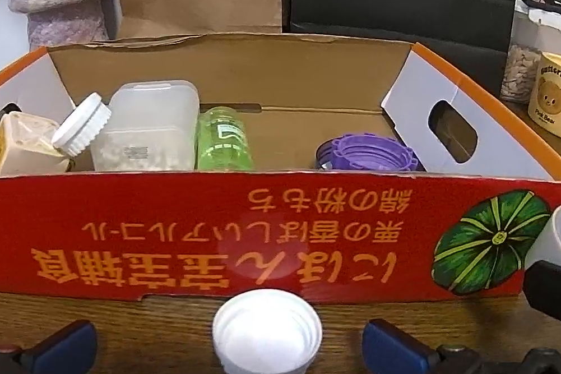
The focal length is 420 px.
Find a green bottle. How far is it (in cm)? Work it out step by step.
Location: (225, 141)
Opposite edges: (196, 139), (247, 139)
Size in pixels = 247 - 196 = 51 px
True size ≈ 3.1 cm
Distance from the camera = focal length · true size / size in pixels = 420 · 3.1 / 51 = 25.5 cm
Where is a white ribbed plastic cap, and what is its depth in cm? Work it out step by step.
Location: (265, 346)
Opposite edges: (212, 342), (322, 337)
Size in pixels = √((322 - 212)² + (342 - 337)²) = 110 px
True size ≈ 4.1 cm
Distance from the camera = focal length · true size / size in pixels = 420 · 4.1 / 110 = 15.7 cm
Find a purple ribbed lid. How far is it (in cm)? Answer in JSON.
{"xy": [365, 155], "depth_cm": 25.3}
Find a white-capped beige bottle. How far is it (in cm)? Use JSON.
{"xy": [32, 149], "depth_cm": 22.9}
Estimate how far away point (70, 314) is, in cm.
18.0
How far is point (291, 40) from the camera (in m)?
0.323
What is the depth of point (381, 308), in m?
0.180
